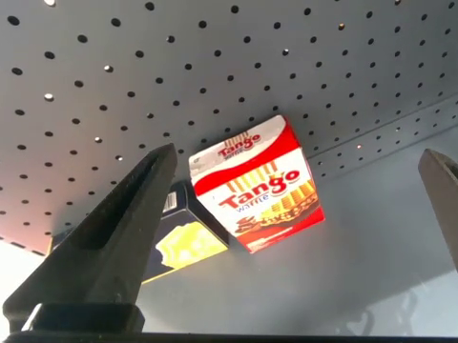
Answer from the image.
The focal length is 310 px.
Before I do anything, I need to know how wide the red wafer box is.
3.9 inches

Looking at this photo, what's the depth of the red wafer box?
10.4 inches

